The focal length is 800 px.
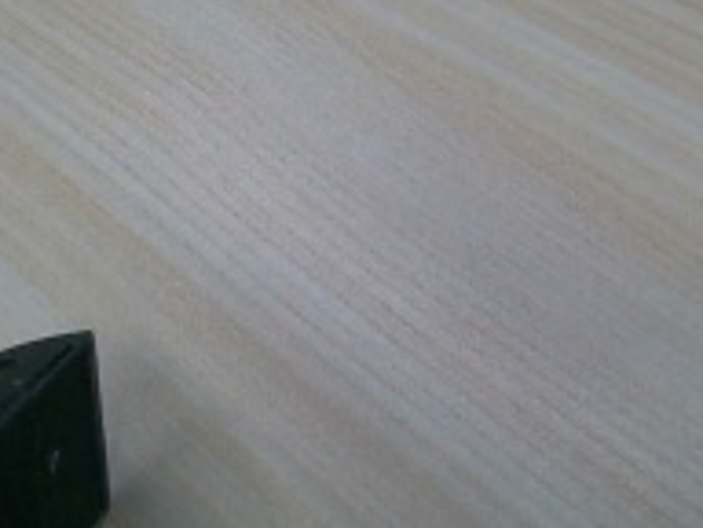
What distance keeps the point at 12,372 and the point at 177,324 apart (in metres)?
0.04

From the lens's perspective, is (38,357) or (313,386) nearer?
(38,357)

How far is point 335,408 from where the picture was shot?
0.10m

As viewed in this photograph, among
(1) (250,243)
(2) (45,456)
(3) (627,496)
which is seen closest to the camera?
(2) (45,456)

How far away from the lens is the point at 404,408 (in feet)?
0.34

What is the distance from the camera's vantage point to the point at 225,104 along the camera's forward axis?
0.13 metres

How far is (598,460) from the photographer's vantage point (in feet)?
0.32

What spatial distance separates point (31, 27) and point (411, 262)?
79mm

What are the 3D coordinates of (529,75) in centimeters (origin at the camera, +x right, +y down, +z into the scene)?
(2.9, -3.1, 13.0)

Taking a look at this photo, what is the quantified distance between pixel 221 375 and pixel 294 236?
23mm

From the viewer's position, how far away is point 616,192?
118mm

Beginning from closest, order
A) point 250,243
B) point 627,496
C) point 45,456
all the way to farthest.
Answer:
point 45,456, point 627,496, point 250,243

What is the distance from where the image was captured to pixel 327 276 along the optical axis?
0.371 ft

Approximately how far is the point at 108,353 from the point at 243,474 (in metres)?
0.03

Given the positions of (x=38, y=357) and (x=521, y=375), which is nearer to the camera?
(x=38, y=357)

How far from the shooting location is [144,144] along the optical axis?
0.415 ft

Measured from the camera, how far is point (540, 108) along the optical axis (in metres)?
0.13

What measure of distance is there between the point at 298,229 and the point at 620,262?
4.7cm

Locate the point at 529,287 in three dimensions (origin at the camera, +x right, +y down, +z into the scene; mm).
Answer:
(25, 3, 110)

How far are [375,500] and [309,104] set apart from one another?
0.210 feet

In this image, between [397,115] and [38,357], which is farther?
[397,115]

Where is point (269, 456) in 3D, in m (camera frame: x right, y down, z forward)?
(-0.010, 0.024, 0.100)

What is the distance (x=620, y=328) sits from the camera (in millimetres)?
107
